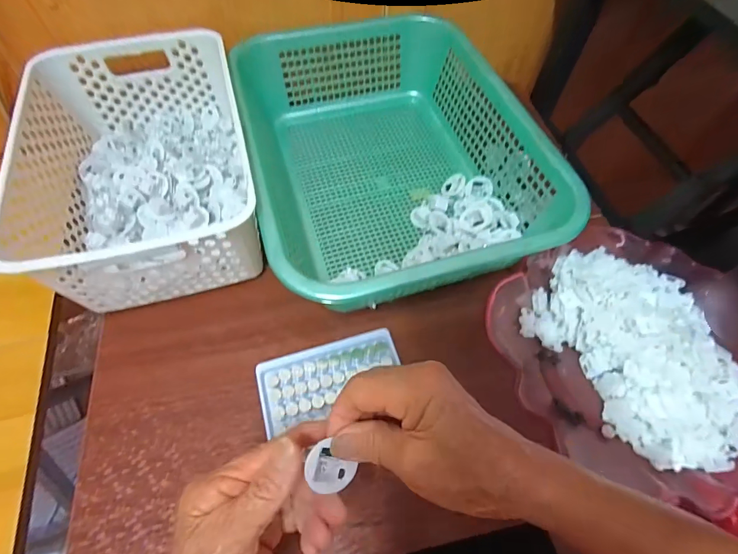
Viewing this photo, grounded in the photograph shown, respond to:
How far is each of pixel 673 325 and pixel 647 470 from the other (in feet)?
0.44

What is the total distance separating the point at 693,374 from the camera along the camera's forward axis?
0.33 meters

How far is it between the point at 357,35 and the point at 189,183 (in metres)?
0.29

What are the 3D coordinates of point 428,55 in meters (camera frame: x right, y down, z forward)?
(0.084, -0.309, 0.541)

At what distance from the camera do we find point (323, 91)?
1.809 ft

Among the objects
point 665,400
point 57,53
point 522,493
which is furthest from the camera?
point 57,53

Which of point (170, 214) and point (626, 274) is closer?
point (626, 274)

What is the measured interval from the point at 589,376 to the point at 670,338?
7.7cm

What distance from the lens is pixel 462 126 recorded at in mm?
513

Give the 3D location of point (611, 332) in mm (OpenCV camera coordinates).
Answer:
(229, 52, 358)

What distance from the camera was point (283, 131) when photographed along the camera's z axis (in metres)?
0.54

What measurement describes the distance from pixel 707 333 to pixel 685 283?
5.0cm

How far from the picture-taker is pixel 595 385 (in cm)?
36.0

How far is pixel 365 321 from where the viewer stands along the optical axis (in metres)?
0.40

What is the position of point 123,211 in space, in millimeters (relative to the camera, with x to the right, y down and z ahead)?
(-263, -71, 420)

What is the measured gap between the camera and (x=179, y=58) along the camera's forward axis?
480 millimetres

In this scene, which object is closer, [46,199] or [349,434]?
[349,434]

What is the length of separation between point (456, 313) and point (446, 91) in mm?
329

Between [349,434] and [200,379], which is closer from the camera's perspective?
[349,434]

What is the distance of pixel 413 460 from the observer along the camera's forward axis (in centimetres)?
19.2

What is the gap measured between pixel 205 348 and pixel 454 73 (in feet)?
1.51

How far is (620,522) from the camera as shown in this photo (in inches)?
7.43

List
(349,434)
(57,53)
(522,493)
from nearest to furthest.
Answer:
(522,493) → (349,434) → (57,53)
